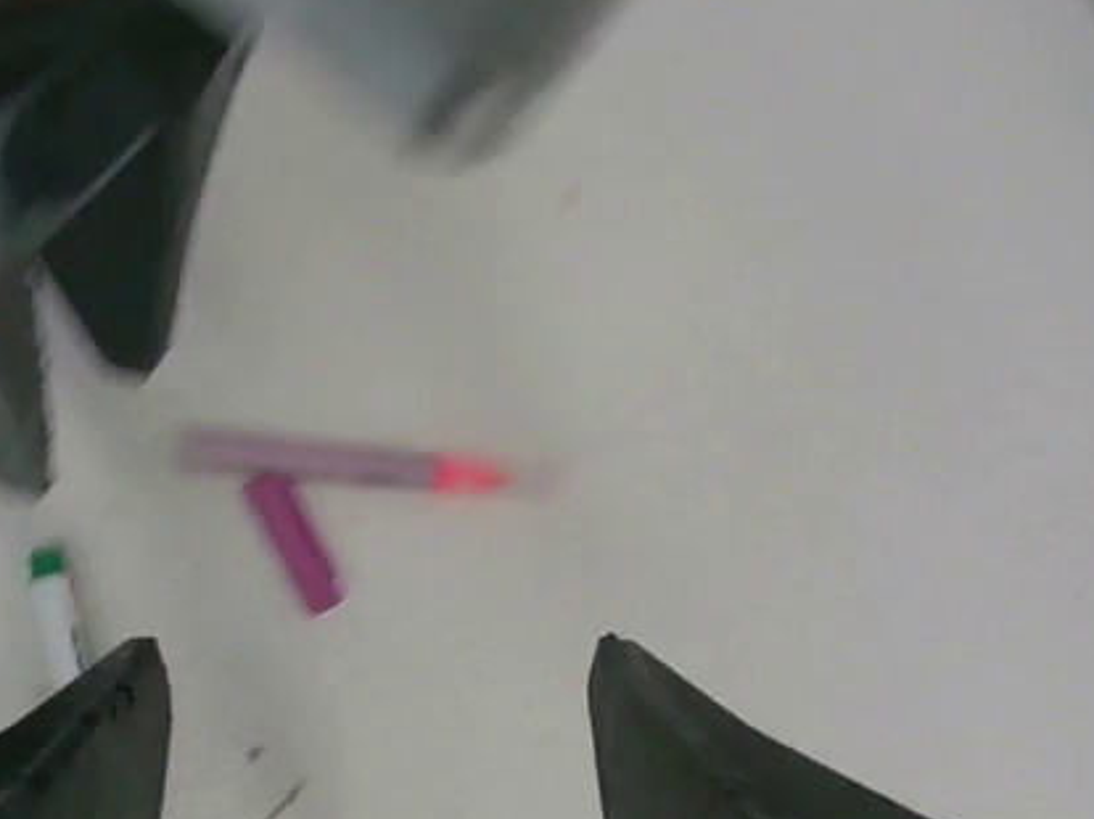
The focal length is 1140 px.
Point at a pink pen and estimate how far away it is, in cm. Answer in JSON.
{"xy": [215, 450], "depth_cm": 32.7}
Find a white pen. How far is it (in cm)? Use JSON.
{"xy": [51, 574], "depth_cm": 30.6}
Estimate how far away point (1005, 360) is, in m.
0.439
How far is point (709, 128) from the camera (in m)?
0.406
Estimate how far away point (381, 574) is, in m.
0.340
